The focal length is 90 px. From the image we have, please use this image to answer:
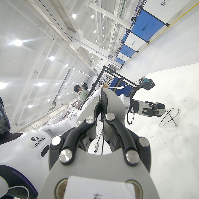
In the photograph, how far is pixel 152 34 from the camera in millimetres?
3639

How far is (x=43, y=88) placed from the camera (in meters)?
4.501

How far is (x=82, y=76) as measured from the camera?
20.981 ft

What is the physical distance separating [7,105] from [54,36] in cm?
330.7

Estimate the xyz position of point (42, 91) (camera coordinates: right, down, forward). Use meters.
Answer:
(-2.977, -0.411, 4.569)

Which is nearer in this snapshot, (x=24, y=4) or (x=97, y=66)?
(x=24, y=4)

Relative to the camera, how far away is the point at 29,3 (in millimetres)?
1998

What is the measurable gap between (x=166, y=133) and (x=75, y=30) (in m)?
4.991

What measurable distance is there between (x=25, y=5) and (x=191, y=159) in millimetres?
3984

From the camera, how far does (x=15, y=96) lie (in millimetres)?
3268

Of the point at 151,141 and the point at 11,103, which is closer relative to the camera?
the point at 151,141

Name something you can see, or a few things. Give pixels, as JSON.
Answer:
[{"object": "held zip tie", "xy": [102, 135]}]

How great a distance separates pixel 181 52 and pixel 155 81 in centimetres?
168.3

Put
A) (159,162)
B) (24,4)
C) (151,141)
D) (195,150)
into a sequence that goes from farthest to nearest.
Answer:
(24,4) > (151,141) > (159,162) > (195,150)

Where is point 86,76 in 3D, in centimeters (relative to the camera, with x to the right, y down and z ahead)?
(-84.0, -164.9, 639.7)

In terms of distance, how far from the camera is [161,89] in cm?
51.9

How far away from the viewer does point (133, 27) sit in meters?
3.728

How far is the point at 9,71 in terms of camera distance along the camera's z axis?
8.622ft
